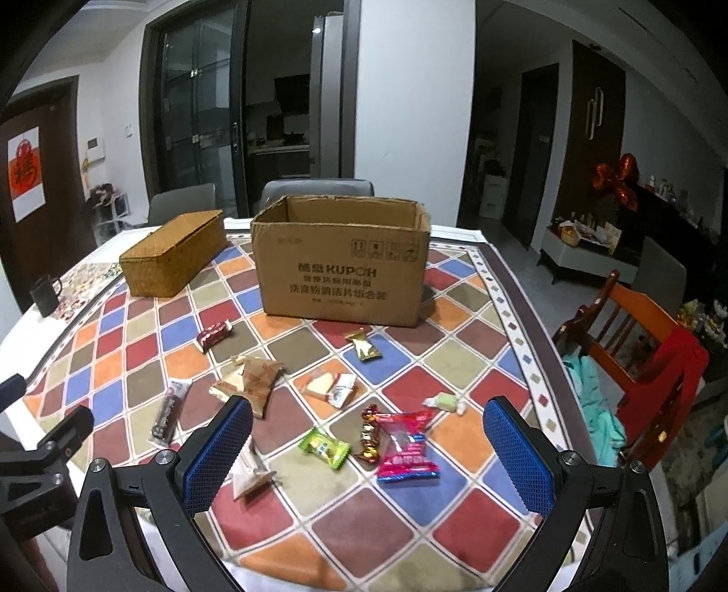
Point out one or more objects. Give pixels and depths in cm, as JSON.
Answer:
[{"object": "open cardboard box", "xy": [341, 273], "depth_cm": 36.0}, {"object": "pink packet", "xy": [406, 446], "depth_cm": 23.4}, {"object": "white pouch", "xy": [248, 477], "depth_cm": 20.0}, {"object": "small gold-red sweet", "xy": [370, 437], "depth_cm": 25.3}, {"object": "pale green sweet", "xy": [445, 402], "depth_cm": 29.5}, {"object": "green candy", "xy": [324, 448], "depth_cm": 24.5}]

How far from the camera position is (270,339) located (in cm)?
38.1

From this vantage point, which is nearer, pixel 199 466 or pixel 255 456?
pixel 199 466

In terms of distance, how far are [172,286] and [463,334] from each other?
21.04 inches

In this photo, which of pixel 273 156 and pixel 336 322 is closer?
pixel 336 322

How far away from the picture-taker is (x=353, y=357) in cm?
36.1

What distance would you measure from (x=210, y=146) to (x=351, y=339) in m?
1.84

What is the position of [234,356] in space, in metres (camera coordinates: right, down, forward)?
(-0.180, 0.058, 0.345)

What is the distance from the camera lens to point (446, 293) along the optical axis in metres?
0.49

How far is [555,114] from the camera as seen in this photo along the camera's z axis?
67.48 inches

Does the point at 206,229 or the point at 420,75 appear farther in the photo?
the point at 420,75

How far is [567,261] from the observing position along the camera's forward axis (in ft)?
6.19

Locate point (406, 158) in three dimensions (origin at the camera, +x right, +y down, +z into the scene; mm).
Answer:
(205, -822, 1323)

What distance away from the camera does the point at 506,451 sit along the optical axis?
0.273ft

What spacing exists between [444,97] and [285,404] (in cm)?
152.2

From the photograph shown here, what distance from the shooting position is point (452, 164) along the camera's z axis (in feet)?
4.31

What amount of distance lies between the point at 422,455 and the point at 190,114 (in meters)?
2.17

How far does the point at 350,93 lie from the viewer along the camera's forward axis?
44.05 inches
